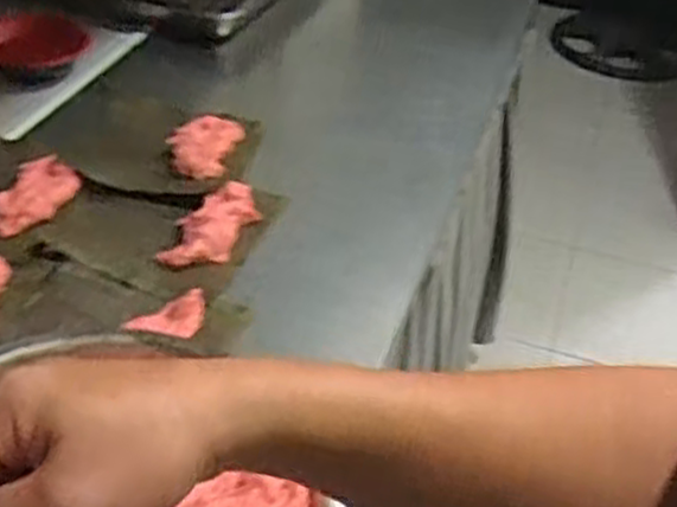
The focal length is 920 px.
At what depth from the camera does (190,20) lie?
4.220 ft

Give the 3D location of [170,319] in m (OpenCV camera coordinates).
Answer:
(-0.147, 0.057, 0.802)

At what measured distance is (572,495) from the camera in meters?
0.393

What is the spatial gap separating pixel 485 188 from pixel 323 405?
1226 mm

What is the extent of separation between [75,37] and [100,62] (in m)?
0.057

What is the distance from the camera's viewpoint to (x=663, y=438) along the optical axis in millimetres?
396

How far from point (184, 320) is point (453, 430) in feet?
1.442

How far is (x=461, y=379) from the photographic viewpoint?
413mm

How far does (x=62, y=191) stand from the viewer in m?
0.912

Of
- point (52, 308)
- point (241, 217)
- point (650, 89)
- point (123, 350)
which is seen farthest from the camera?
point (650, 89)

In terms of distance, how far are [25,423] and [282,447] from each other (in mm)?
102

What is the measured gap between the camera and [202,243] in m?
0.874

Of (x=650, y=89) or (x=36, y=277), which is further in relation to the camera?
(x=650, y=89)

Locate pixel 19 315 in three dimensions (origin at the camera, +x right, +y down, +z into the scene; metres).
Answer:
(-0.287, 0.056, 0.828)

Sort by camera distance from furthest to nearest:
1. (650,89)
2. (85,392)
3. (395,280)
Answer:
(650,89) → (395,280) → (85,392)

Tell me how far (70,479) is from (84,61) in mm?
921

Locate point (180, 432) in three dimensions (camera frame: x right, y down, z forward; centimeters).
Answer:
(-6.2, 7.0, 36.0)

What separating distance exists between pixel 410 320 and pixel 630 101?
5.615ft

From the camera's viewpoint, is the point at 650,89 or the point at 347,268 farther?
the point at 650,89

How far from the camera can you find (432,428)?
391mm

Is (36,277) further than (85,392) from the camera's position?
Yes

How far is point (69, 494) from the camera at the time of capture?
345mm

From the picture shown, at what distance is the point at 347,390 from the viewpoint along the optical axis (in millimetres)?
391
